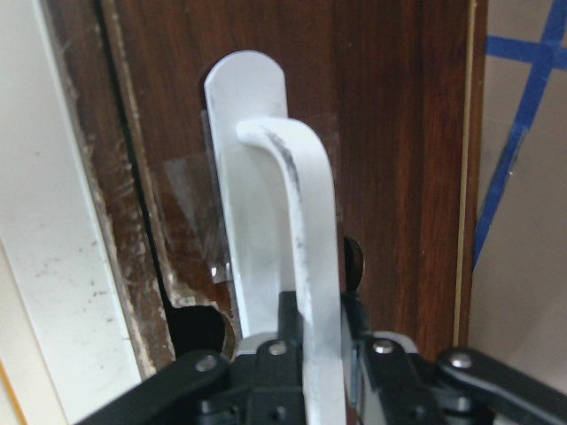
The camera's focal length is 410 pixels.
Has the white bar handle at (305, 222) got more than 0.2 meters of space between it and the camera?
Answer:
no
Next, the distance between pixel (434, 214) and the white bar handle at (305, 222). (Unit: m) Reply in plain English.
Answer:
They're about 0.128 meters apart.
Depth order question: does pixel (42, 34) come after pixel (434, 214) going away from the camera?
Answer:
no
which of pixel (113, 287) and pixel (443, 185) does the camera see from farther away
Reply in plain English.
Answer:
That would be pixel (443, 185).
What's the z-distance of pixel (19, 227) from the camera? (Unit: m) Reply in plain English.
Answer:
Its depth is about 0.124 meters.
